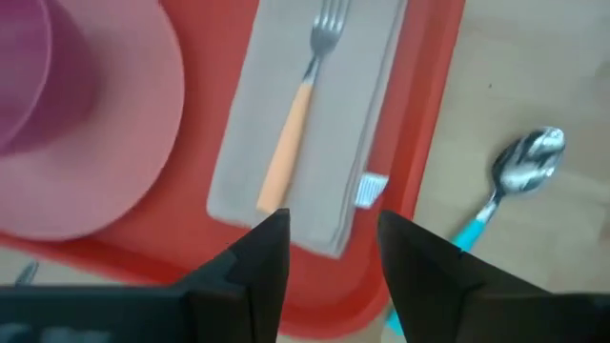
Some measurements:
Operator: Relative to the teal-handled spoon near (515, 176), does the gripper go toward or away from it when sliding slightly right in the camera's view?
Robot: Toward
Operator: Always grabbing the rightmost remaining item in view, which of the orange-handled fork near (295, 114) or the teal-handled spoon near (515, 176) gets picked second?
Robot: The orange-handled fork
